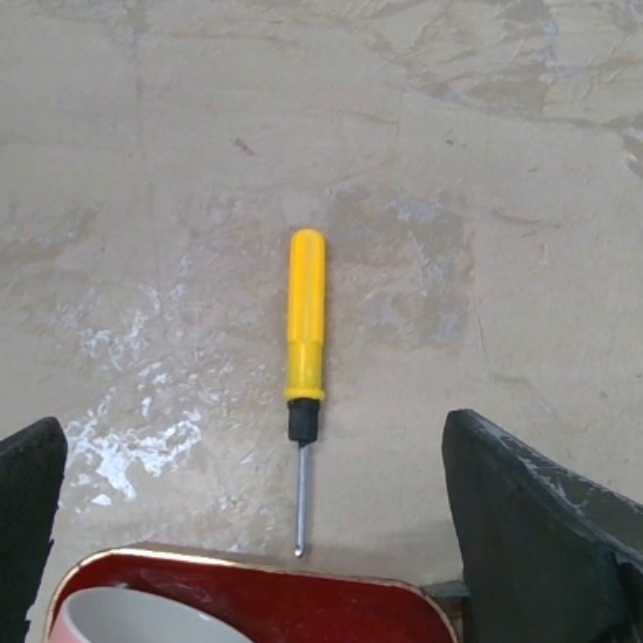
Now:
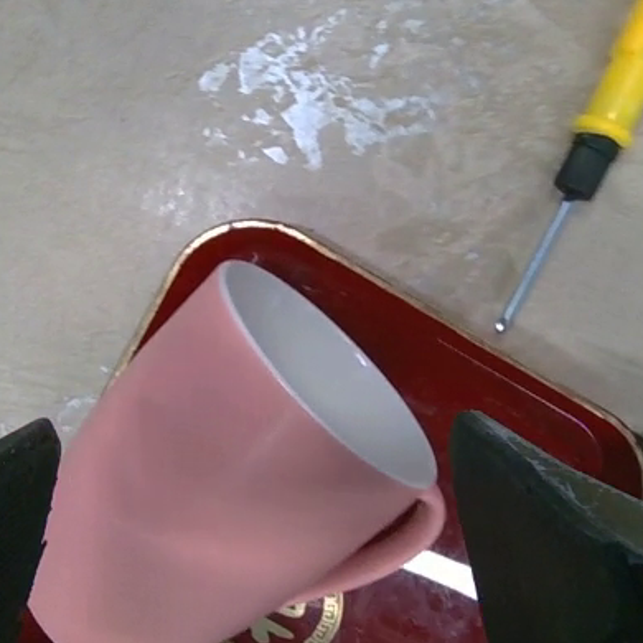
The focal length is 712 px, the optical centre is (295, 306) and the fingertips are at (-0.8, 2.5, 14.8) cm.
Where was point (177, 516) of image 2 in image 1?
out of view
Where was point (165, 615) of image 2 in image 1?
out of view
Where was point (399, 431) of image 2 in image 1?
out of view
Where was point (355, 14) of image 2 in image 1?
[121, 386]
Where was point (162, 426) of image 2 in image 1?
out of view
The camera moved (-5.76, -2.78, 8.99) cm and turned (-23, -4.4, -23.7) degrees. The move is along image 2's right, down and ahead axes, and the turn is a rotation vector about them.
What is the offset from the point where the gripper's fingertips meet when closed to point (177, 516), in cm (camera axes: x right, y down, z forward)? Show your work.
In image 1: out of view, so can't triangulate
Estimated depth ≈ 16.9 cm
Right of the camera = (x - centre x) × depth / focal length = (177 - 295) × 16.9 / 712 = -2.8 cm
Down from the camera = (y - centre y) × depth / focal length = (516 - 306) × 16.9 / 712 = 5.0 cm
From the fingertips = (right, down, depth) - fingertips = (-2.8, 5.0, 16.9) - (-0.8, 2.5, 14.8) = (-2.0, 2.5, 2.1) cm
Would the fingertips close on that exact spot? no
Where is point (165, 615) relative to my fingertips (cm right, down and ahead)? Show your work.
In image 1: out of view, so can't triangulate
Estimated depth ≈ 17.6 cm
Right of the camera = (x - centre x) × depth / focal length = (165 - 295) × 17.6 / 712 = -3.2 cm
Down from the camera = (y - centre y) × depth / focal length = (615 - 306) × 17.6 / 712 = 7.6 cm
From the fingertips = (right, down, depth) - fingertips = (-3.2, 7.6, 17.6) - (-0.8, 2.5, 14.8) = (-2.4, 5.1, 2.8) cm
Would the fingertips close on that exact spot? no
